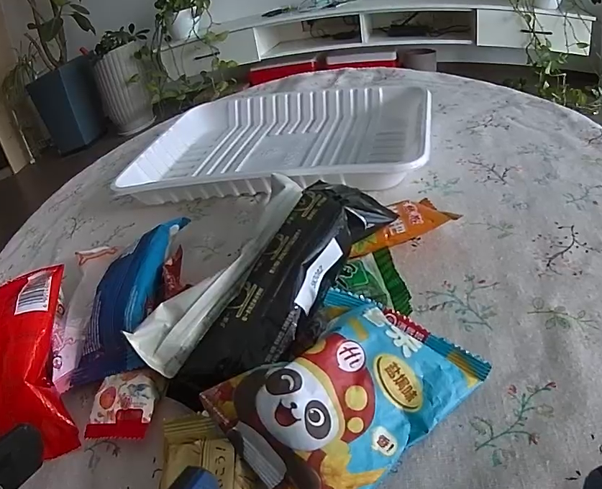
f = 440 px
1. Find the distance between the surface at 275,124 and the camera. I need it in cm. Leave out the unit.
48.9
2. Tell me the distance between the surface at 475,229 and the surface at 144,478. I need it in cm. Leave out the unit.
24.5
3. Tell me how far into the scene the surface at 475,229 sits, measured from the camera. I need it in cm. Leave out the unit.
27.7
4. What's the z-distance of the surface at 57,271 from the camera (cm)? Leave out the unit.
25.2
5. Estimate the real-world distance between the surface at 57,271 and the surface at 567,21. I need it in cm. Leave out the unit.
203.3
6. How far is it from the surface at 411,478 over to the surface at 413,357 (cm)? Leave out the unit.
5.0
